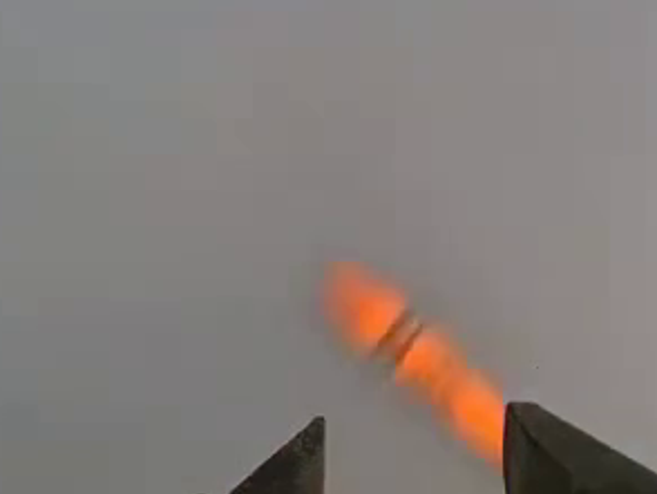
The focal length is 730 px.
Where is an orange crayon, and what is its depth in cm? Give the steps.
Location: (385, 331)
Edges: (399, 383), (446, 335)
Size in the image = sqrt((446 - 399)**2 + (383 - 335)**2) = 67 px
Actual size ~ 1.7 cm
Depth = focal length * actual size / size in the image = 730 * 1.7 / 67 = 18.5 cm
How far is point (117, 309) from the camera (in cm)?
15.6
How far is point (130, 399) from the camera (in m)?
0.157
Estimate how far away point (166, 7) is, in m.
0.160
